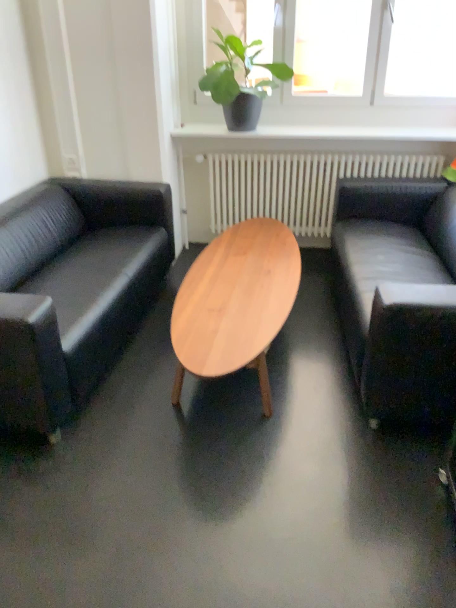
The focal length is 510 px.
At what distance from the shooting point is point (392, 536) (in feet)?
5.72

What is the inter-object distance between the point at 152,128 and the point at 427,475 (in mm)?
2597

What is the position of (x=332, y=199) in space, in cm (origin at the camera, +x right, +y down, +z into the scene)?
(72, -67, 351)

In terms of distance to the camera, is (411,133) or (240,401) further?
(411,133)

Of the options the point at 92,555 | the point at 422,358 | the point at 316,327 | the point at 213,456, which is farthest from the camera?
the point at 316,327

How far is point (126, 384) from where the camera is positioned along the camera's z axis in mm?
2516

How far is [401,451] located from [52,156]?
2831mm

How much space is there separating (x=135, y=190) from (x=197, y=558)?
223 centimetres

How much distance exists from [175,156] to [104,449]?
2.20 m

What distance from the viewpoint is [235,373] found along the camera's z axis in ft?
8.18

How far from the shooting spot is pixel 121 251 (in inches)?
115

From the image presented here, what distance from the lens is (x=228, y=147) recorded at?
146 inches

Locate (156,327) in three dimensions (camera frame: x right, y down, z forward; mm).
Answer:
(-425, 184, 3088)

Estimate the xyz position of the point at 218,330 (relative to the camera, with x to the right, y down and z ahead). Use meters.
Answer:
(-0.04, 0.14, 2.12)

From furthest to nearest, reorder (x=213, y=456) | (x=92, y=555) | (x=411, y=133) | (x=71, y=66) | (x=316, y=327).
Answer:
(x=411, y=133) > (x=71, y=66) > (x=316, y=327) > (x=213, y=456) > (x=92, y=555)

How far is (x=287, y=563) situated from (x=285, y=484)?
326 mm

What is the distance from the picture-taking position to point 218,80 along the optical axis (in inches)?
139

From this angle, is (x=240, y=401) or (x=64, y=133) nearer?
(x=240, y=401)

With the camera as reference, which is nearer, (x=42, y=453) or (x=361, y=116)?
(x=42, y=453)

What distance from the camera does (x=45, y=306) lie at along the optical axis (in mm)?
1943

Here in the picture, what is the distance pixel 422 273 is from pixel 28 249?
6.77 ft

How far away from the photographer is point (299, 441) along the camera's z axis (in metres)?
2.13

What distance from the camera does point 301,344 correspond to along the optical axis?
2.77m
